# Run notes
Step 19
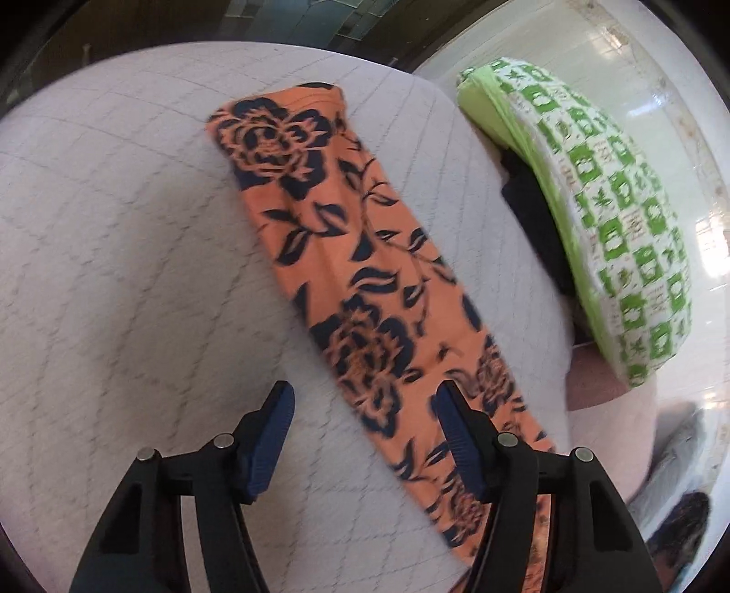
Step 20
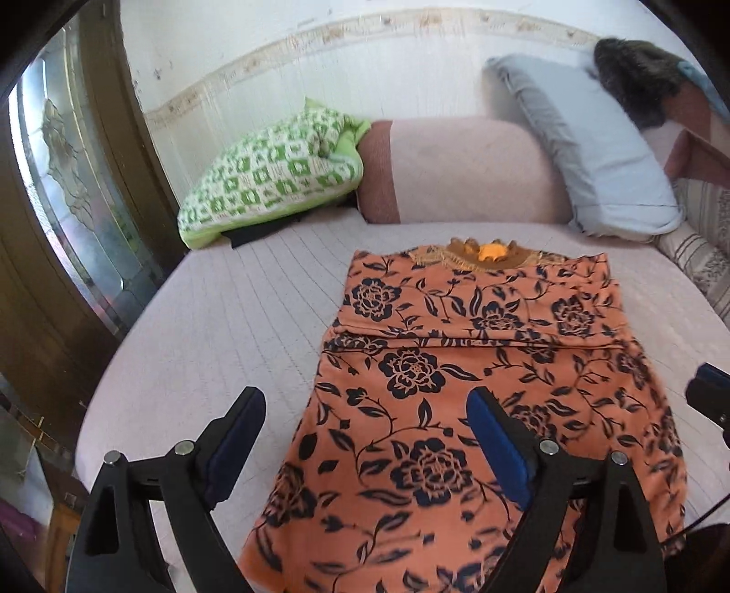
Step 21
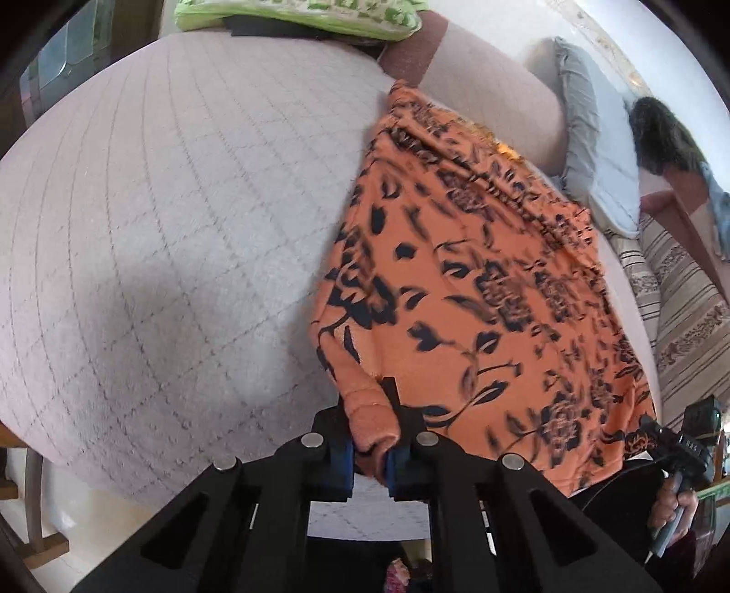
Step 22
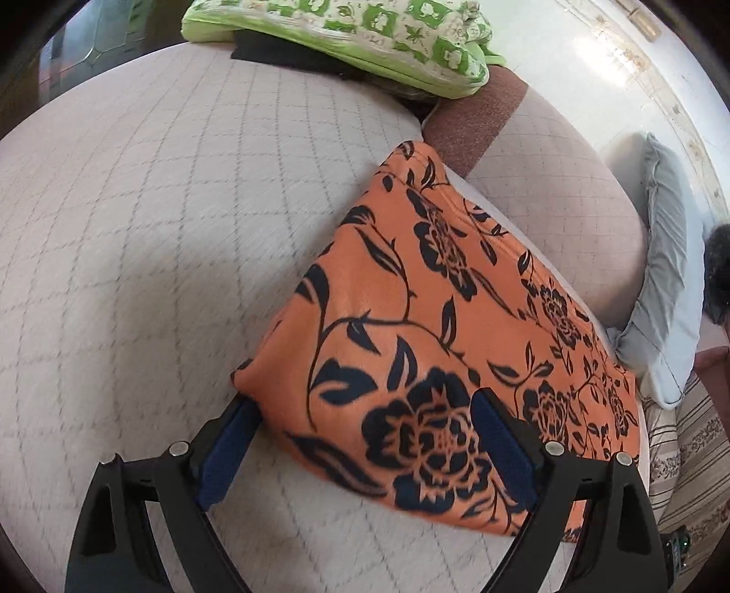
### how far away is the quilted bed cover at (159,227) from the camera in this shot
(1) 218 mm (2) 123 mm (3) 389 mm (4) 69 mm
2

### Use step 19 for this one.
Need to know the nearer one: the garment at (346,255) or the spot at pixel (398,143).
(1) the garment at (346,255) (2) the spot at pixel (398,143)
1

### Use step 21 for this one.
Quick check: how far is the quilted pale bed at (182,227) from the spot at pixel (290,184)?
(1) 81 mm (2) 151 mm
1

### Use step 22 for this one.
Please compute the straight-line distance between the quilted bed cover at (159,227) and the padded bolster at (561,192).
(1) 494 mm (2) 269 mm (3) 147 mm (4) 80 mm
1

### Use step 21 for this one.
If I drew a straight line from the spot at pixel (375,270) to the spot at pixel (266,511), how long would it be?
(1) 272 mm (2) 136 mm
2

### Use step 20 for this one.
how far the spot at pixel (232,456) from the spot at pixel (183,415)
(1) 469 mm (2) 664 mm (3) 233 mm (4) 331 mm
4

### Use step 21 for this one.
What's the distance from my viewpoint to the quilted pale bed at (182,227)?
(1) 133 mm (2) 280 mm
1

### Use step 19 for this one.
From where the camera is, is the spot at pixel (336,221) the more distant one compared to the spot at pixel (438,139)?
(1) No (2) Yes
1

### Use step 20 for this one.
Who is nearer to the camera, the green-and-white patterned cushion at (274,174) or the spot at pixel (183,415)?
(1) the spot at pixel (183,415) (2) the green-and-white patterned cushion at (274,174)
1

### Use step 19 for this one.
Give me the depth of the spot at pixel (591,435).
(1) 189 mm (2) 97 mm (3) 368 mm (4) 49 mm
3

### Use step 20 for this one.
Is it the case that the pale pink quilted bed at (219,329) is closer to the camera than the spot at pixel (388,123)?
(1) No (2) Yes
2

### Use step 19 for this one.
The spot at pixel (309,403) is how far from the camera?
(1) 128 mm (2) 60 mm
1

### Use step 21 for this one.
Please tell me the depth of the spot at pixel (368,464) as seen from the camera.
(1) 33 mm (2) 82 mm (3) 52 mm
2

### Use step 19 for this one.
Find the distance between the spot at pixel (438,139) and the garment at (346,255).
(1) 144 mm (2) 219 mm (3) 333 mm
2

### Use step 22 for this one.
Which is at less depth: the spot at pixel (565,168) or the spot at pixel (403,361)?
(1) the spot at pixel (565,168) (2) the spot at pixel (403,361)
2

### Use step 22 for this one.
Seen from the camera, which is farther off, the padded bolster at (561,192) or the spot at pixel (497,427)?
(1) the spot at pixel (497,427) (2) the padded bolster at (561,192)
2

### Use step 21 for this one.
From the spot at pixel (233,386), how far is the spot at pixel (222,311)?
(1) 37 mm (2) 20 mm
1

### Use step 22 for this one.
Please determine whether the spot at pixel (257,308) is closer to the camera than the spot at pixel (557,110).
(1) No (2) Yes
2

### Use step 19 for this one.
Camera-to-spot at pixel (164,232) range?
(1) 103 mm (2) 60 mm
1

